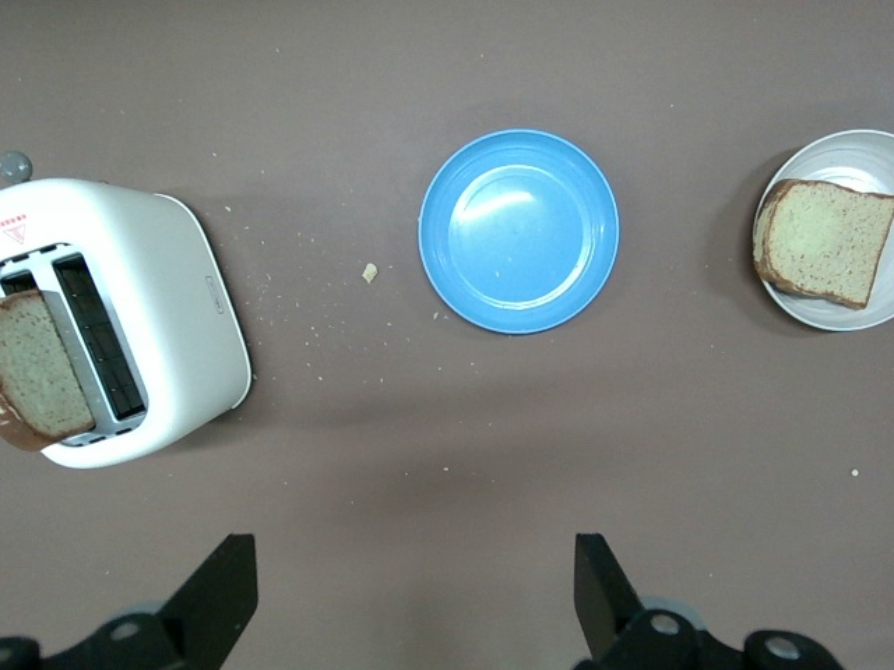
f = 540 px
To put the toaster at the image centre by sliding the object itself, should it move right or left? -> right
If the toaster were pushed to the left in the image, would it end up nearer the photo's centre? -> no
